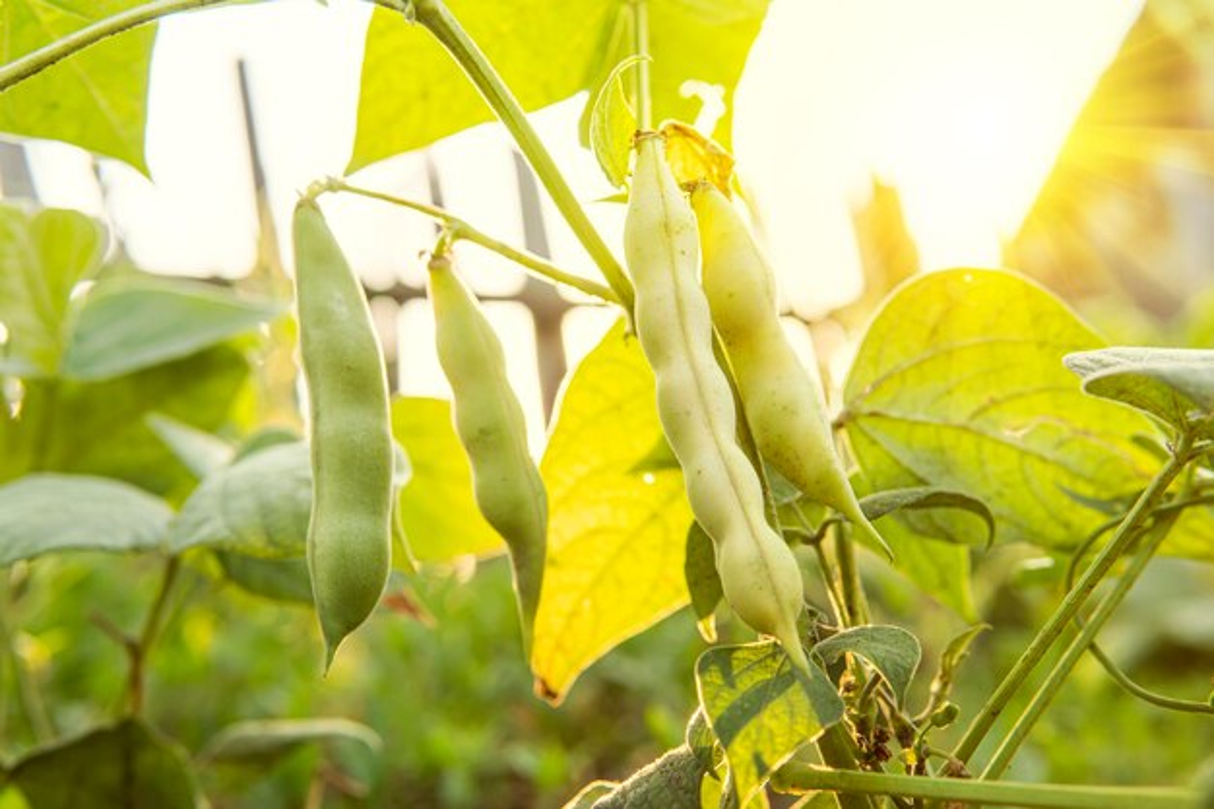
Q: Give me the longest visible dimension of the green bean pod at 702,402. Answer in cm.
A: 10.6 centimetres
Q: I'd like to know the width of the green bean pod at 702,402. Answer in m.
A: 0.014 metres
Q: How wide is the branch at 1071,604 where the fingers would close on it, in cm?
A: 0.3 centimetres
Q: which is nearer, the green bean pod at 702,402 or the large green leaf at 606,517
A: the green bean pod
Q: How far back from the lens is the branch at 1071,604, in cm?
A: 37.7 centimetres
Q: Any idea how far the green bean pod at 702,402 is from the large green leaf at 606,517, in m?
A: 0.111 metres
